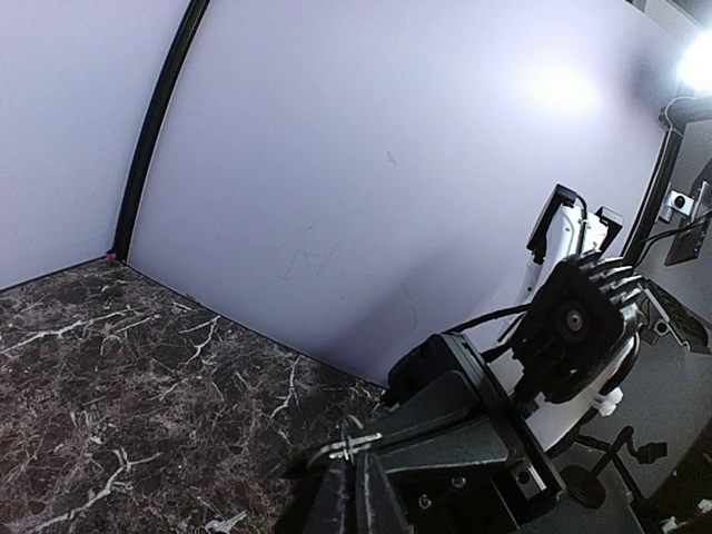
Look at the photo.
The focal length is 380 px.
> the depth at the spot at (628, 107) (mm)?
560
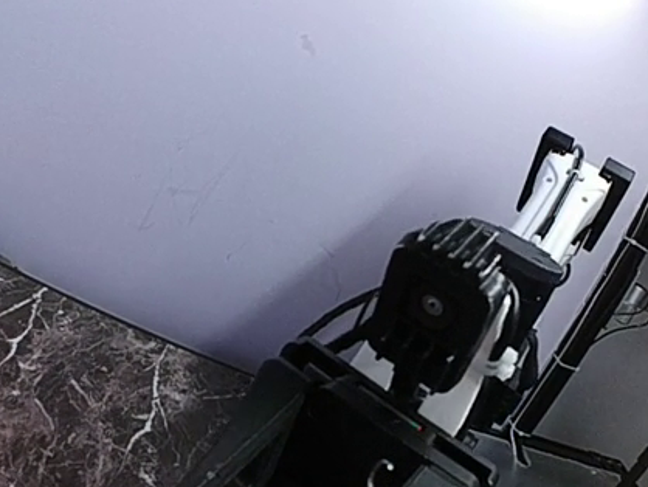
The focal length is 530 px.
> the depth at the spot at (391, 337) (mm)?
178
